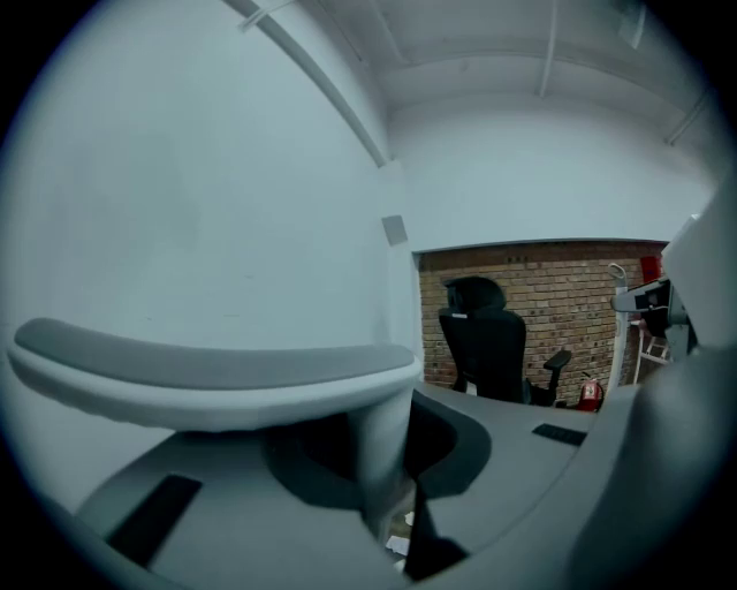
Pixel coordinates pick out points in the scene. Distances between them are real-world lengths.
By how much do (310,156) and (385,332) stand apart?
1.03m

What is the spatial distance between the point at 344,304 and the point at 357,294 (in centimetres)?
11.9

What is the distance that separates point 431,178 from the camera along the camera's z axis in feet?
3.94

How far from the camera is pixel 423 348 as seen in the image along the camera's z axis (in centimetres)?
138.3

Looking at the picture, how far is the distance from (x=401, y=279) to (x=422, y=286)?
0.25 m

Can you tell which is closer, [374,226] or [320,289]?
[320,289]

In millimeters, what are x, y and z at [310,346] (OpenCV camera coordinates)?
(-193, 170, 529)

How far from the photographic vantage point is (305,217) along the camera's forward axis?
0.53m

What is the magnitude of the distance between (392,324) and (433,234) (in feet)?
2.40

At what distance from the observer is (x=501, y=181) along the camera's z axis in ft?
3.25

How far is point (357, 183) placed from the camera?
0.89 meters

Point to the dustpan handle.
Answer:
(380, 462)

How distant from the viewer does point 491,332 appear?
60.5 cm

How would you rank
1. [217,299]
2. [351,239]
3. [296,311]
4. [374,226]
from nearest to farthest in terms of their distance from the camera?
[217,299], [296,311], [351,239], [374,226]

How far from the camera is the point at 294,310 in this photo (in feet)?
1.58

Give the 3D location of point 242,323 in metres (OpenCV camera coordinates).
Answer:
(-0.288, 0.067, 0.336)

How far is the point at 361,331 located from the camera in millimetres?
840

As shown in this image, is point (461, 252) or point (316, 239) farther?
point (461, 252)
